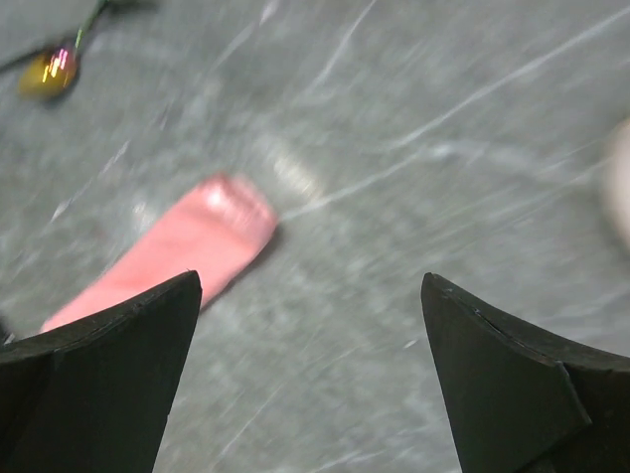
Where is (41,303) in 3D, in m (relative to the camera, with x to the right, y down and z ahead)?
(-0.276, 0.068, 0.395)

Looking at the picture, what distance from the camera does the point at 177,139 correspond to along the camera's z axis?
402 millimetres

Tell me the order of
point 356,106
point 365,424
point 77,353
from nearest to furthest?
point 77,353
point 365,424
point 356,106

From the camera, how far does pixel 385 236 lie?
37.3 cm

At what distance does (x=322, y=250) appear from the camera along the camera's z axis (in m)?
0.376

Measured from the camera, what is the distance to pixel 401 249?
1.213 ft

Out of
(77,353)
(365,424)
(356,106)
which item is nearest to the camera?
(77,353)

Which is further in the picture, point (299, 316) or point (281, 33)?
point (281, 33)

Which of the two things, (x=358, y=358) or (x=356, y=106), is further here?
(x=356, y=106)

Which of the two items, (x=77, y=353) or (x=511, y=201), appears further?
(x=511, y=201)

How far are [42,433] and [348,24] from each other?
1.394 ft

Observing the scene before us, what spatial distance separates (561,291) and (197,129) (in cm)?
38.6

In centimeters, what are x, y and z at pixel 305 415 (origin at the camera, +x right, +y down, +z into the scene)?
(-0.9, 16.6, 36.1)

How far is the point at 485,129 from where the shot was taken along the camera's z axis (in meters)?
0.375

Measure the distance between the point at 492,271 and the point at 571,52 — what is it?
233mm

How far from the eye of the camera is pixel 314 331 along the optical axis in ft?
1.209

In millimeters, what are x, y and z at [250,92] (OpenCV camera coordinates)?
(-66, -147, 401)

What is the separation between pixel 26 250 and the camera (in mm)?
403

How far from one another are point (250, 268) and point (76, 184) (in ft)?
0.677

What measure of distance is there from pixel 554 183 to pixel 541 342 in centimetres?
34.3

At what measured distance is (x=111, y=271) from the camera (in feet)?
1.218

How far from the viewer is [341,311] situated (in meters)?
0.368
